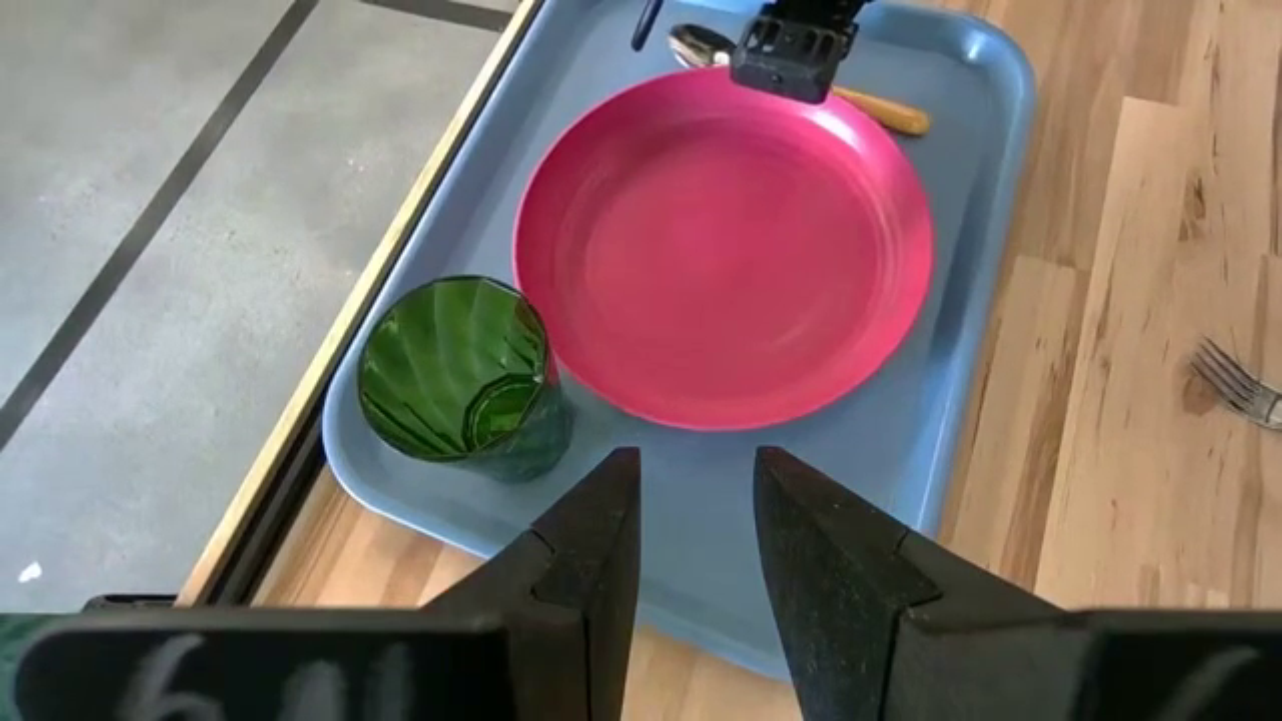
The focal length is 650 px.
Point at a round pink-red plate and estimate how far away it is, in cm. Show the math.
Location: (728, 231)
Opposite edges: (522, 207), (922, 301)
Span in the image = sqrt((922 - 522)**2 + (301 - 207)**2) = 411 px
Real span ~ 24.7 cm
Depth = focal length * real span / span in the image = 650 * 24.7 / 411 = 39.1 cm
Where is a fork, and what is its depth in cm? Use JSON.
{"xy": [1248, 397], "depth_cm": 36.2}
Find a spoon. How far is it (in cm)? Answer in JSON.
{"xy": [702, 47], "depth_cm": 46.2}
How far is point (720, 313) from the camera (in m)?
0.401
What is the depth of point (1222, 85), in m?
0.439
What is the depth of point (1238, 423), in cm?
35.8
